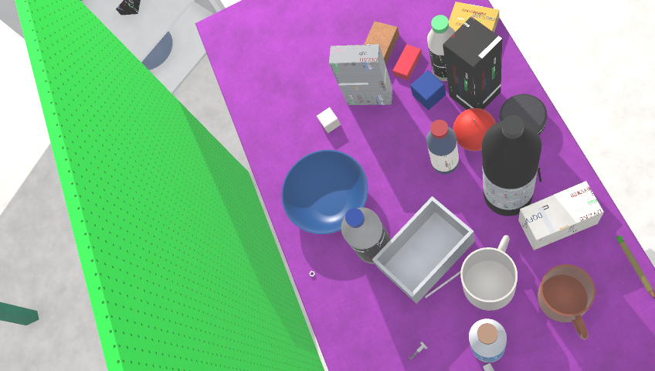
the box near (560,215) z-depth:
1.12 m
range to pixel (487,299):
1.17 m
depth to the mug near (567,295):
1.15 m
estimated depth of the block near (428,90):
1.28 m
straight-line distance the mug near (567,295) to the box near (560,215):
0.14 m
distance from camera to pixel (321,143):
1.35 m
camera-to-pixel (357,66) distance:
1.20 m
